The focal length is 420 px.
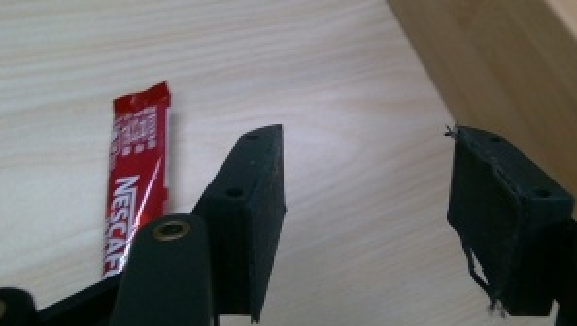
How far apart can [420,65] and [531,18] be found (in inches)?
2.93

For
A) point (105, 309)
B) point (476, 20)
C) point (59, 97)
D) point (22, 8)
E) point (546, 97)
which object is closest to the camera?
point (105, 309)

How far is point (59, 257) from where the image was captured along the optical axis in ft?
0.51

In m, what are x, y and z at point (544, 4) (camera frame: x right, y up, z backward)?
(0.079, 0.049, -0.120)

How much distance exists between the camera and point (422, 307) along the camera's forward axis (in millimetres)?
149

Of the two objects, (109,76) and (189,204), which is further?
(109,76)

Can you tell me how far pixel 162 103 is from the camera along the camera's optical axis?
172 millimetres

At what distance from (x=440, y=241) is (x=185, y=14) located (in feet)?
0.52

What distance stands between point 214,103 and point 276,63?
0.117 feet

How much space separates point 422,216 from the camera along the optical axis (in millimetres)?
164

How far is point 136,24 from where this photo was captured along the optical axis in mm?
206

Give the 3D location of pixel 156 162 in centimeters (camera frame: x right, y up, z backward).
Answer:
(-4.8, 0.1, -16.0)

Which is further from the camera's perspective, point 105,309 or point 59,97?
point 59,97

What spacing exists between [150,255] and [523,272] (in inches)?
2.35

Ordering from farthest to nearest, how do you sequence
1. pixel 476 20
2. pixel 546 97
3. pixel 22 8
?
pixel 22 8
pixel 476 20
pixel 546 97

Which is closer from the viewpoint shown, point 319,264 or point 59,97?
point 319,264

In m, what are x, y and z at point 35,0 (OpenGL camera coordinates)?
(-0.120, 0.078, -0.212)

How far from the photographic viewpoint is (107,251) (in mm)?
147

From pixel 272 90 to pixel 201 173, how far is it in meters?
0.05

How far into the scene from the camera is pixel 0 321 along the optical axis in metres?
0.06

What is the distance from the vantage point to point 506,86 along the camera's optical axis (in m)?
0.15

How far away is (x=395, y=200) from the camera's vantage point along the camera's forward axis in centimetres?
16.7

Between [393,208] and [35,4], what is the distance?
19.2 centimetres
